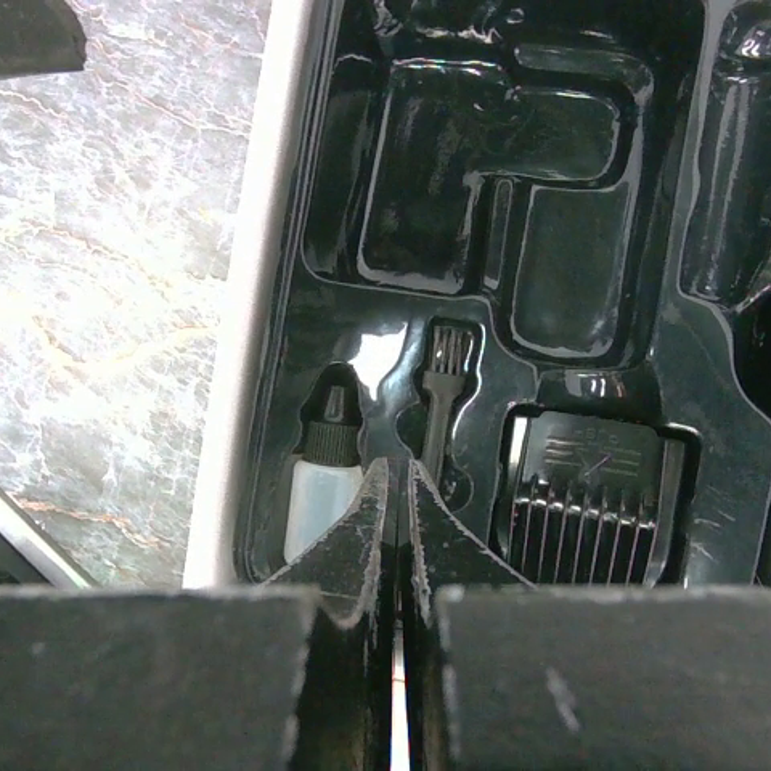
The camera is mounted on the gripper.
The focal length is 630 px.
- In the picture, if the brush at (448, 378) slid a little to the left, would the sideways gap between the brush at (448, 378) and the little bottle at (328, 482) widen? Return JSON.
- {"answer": "no"}
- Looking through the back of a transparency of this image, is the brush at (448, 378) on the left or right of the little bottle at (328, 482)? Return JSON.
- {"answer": "left"}
